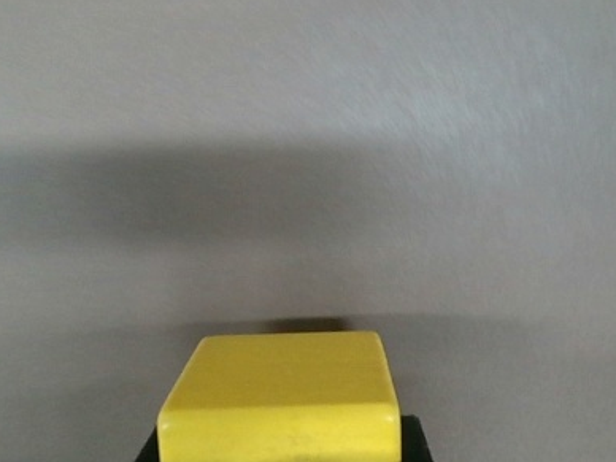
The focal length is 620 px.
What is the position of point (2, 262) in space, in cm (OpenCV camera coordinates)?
(-9.5, 1.0, 19.3)

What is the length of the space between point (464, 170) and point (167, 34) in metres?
0.098

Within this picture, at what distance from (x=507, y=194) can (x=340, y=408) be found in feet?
0.307

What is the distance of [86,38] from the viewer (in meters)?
0.185

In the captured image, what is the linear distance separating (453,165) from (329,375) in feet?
0.258

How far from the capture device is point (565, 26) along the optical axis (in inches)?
7.10

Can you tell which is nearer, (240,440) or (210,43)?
(240,440)

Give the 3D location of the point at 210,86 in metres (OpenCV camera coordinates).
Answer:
(-0.029, -0.043, 0.185)

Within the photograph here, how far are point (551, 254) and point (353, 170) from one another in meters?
0.067

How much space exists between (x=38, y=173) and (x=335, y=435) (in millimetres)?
124

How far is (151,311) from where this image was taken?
7.64 inches

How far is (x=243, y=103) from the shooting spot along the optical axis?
0.186 meters

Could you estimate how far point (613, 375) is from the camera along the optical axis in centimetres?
19.3

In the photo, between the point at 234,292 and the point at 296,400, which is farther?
the point at 234,292

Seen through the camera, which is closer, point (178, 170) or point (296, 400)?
point (296, 400)

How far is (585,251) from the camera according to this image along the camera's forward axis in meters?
0.188

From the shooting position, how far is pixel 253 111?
186mm

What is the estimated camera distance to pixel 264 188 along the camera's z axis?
0.619ft

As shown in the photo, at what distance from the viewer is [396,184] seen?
18.7 cm

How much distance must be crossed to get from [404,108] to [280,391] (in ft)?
0.308

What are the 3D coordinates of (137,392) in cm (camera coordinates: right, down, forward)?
(-5.4, 5.1, 19.7)
